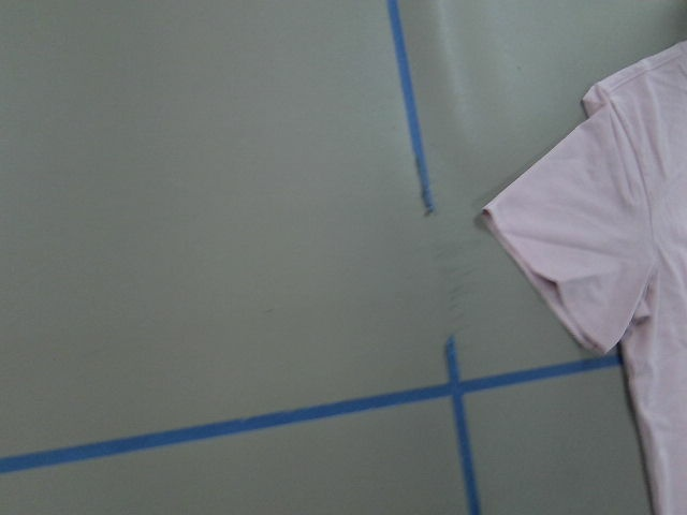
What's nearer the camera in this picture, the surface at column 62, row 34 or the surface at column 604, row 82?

the surface at column 62, row 34

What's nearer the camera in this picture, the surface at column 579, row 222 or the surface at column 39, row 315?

the surface at column 39, row 315

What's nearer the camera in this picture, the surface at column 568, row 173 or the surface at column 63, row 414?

the surface at column 63, row 414

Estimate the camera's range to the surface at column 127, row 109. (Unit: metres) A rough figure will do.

0.40 meters

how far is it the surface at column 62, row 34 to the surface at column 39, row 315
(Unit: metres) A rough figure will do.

0.23 meters

